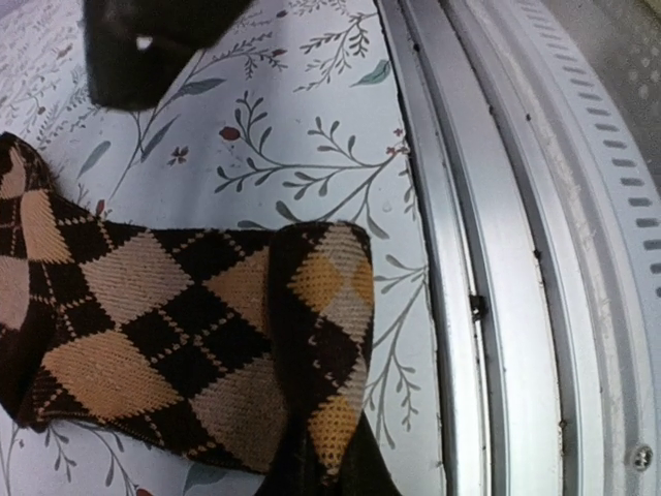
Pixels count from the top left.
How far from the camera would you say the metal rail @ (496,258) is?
Approx. 117 mm.
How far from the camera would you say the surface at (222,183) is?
Approx. 138 mm.
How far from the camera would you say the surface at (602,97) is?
Approx. 144 mm.
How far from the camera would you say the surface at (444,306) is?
Approx. 112 mm.
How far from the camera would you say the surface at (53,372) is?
Approx. 91 mm.
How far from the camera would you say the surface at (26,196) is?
Approx. 118 mm.
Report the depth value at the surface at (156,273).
Approx. 114 mm.
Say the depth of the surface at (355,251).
Approx. 98 mm.
